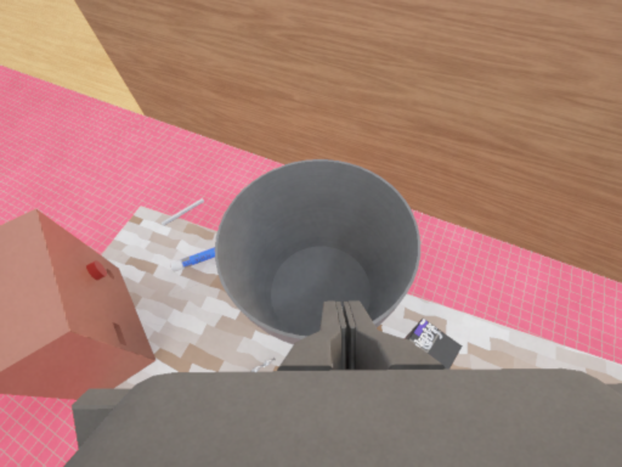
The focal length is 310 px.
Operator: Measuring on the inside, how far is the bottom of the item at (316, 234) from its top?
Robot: around 11.6 cm
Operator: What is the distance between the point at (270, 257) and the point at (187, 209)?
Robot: around 14.3 cm
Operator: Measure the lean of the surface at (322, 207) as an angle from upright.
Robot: around 11 deg
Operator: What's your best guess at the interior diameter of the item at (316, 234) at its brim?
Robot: around 14.8 cm
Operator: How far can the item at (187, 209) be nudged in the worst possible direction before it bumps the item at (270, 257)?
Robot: around 13.4 cm
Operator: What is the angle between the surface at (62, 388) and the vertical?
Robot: around 0 deg
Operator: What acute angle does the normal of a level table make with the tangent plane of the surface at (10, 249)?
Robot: around 90 deg
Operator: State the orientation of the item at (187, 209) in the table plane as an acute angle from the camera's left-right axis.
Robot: around 38 deg
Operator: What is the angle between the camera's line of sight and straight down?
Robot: around 31 deg
